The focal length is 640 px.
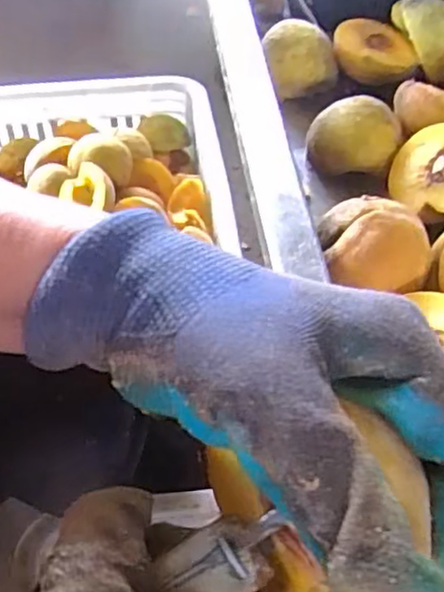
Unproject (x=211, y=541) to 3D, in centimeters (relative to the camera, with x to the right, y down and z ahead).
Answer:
(-0.3, 6.6, 17.0)

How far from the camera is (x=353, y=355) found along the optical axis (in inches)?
6.47

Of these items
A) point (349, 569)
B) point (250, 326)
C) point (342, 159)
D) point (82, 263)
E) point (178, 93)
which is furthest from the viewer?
point (178, 93)

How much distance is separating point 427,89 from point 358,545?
363 millimetres

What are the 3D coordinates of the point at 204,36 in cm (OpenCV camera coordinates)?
(-3.9, -57.8, 146.6)

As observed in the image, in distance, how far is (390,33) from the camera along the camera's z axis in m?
0.511

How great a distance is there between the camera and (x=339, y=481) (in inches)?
5.57

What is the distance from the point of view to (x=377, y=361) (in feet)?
0.542

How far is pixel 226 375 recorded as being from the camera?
0.154 m

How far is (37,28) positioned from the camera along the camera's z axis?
168.6 cm

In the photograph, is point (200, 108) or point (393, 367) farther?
point (200, 108)

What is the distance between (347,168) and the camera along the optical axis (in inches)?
17.36

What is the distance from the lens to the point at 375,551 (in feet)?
0.441

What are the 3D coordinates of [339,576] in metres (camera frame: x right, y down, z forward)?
(0.025, 0.060, 0.136)

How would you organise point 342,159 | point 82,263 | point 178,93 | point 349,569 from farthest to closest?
point 178,93 > point 342,159 > point 82,263 > point 349,569

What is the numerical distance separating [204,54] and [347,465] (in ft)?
4.846

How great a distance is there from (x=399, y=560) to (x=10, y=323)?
141mm

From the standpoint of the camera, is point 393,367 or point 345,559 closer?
point 345,559

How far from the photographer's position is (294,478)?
143 mm

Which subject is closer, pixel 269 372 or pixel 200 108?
pixel 269 372

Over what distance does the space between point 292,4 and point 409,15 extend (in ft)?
0.323

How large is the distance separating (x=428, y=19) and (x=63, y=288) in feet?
1.360

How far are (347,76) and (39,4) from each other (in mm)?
1394
